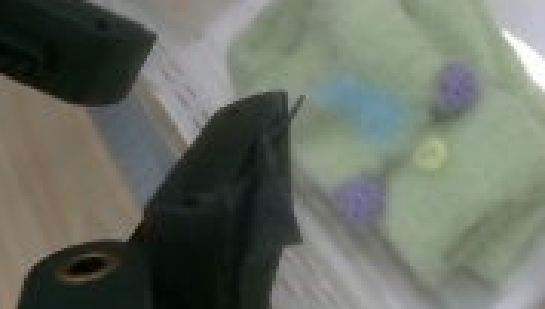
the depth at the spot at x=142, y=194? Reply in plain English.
186 mm from the camera.
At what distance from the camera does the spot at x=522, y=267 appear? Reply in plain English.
About 206 mm.
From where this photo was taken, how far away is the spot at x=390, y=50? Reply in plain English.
Estimated at 195 mm.
